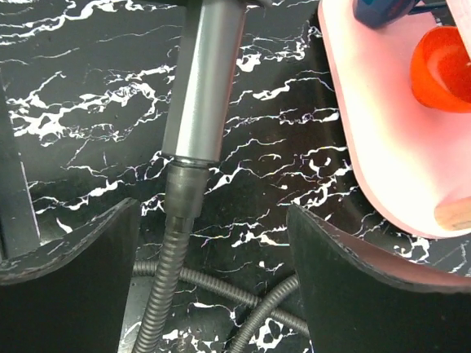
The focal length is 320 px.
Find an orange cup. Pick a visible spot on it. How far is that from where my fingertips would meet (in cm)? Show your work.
Where the fingertips would meet: at (209, 210), depth ≈ 14.9 cm
Orange cup: at (441, 63), depth ≈ 38.6 cm
Forward = object depth - fingertip depth = 38.6 - 14.9 = 23.7 cm
Right of the fingertips ≈ 28.0 cm
Down from the fingertips ≈ -14.8 cm
Distance = √(forward² + right² + down²) = √(23.7² + 28.0² + (-14.8)²) = 39.6 cm
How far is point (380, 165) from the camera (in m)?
0.36
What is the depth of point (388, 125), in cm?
38.4
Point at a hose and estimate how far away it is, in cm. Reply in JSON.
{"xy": [288, 285], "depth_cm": 30.4}
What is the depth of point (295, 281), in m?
0.31
